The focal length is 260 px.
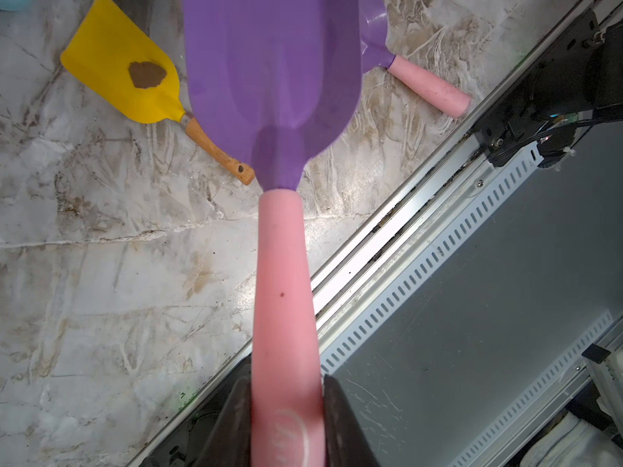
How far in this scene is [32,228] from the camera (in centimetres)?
24.4

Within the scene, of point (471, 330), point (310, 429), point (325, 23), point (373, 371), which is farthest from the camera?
point (471, 330)

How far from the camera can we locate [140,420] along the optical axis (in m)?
0.316

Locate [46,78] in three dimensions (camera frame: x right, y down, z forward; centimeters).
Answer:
(-24.8, -13.6, 22.8)

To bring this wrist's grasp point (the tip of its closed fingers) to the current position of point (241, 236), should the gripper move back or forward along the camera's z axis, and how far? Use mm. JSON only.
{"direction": "forward", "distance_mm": 216}

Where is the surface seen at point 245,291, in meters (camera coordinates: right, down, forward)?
(-0.084, 0.070, 0.324)

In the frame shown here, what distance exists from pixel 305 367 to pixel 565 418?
99.1 centimetres

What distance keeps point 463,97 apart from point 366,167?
0.125 meters

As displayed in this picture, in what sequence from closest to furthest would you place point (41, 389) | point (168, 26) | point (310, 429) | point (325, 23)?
point (310, 429) → point (325, 23) → point (168, 26) → point (41, 389)

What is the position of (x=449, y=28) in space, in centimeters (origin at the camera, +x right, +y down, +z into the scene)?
(16.0, -22.6, 33.5)

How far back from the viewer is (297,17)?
10.7cm

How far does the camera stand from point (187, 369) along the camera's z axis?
32.1 cm

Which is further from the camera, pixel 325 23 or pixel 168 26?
pixel 168 26

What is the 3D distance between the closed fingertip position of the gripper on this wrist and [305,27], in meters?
0.132

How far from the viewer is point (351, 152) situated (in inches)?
12.96

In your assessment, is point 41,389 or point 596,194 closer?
point 41,389

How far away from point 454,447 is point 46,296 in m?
0.674

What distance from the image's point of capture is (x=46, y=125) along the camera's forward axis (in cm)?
23.4

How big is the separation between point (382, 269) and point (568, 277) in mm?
353

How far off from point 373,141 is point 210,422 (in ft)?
1.309

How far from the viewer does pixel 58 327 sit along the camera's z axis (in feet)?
0.876

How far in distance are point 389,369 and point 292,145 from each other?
40.6 cm

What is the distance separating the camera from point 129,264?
0.277 meters

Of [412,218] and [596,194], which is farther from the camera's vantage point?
[596,194]

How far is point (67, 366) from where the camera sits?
0.277 metres

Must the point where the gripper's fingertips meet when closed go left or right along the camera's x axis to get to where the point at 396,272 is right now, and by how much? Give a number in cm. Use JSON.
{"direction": "right", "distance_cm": 12.7}

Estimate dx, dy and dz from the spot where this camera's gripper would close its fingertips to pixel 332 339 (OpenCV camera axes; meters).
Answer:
(0.037, 0.088, 0.280)
